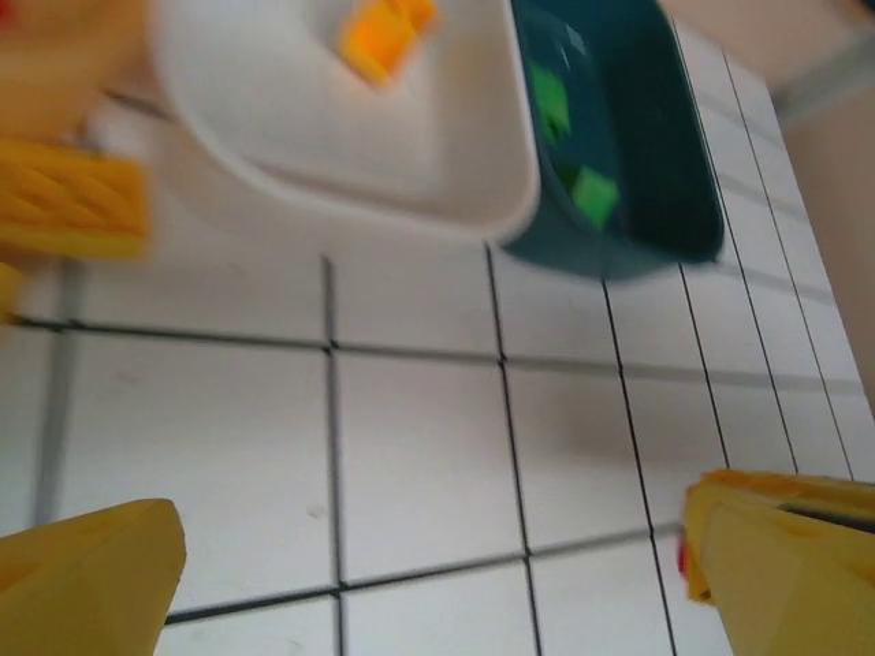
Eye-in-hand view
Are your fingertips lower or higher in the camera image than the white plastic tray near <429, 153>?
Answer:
In the camera image, the fingertips appear lower than the white plastic tray near <429, 153>.
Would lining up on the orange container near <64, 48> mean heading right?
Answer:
no
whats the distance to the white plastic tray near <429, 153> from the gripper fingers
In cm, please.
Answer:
About 25.1 cm straight-line.
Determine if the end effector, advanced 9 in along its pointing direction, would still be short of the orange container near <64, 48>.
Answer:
no
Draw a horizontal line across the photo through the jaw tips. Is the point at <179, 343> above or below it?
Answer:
In the photo, the point at <179, 343> is above the jaw tips.
